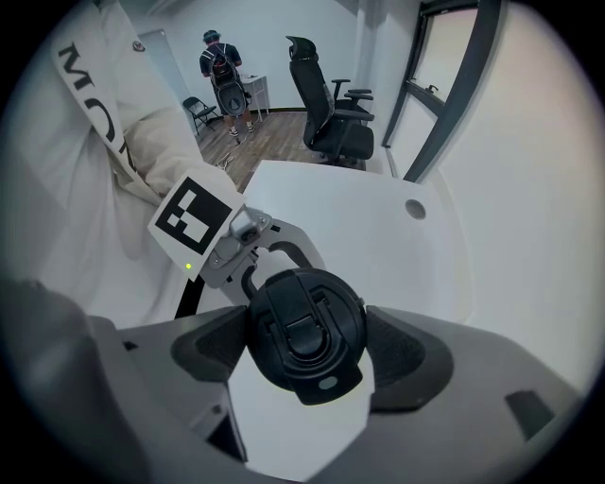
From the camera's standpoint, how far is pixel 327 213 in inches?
13.39

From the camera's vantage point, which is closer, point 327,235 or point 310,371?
point 310,371

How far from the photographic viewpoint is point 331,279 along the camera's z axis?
0.091m

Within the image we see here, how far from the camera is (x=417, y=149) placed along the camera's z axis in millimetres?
876

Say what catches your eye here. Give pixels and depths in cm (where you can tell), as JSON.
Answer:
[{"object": "person", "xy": [219, 48]}, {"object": "white table", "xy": [378, 247], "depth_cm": 30.0}, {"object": "black office chair", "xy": [331, 114]}]

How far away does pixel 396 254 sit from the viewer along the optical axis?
29.1cm

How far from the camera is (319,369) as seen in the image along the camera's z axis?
6.9 centimetres

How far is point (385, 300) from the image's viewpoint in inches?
9.97

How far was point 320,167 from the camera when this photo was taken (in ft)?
1.334

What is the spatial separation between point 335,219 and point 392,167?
5.002 feet

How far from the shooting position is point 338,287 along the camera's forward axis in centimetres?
8.8

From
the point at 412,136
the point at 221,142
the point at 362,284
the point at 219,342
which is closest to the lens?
the point at 219,342

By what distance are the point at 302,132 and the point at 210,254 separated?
229.8 centimetres

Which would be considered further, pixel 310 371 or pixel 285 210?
pixel 285 210

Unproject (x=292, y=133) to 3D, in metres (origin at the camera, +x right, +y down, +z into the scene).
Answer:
(-0.161, -1.537, 1.811)

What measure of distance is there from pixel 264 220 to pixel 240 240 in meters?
0.035

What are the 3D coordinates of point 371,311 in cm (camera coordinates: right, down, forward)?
(4.3, 4.6, 7.9)

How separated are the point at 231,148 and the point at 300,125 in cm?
113.1
